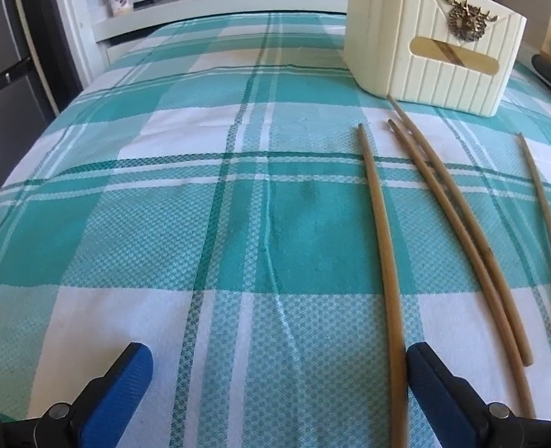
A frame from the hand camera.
more remote of the cream ribbed utensil holder near (435, 56) and the spot at (466, 219):
The cream ribbed utensil holder near (435, 56)
camera depth of the spot at (215, 175):
17.6cm
the spot at (164, 232) ↔ the cream ribbed utensil holder near (435, 56) distance:
25.8cm
the spot at (164, 232) distance from viewpoint:
14.8cm
depth reading for the spot at (494, 197):
16.4cm
estimated 3D distance, the spot at (243, 211) to the spot at (466, 219):
12.7cm
the spot at (243, 211) camera range:
15.6cm
the spot at (92, 346) depth:
10.8cm
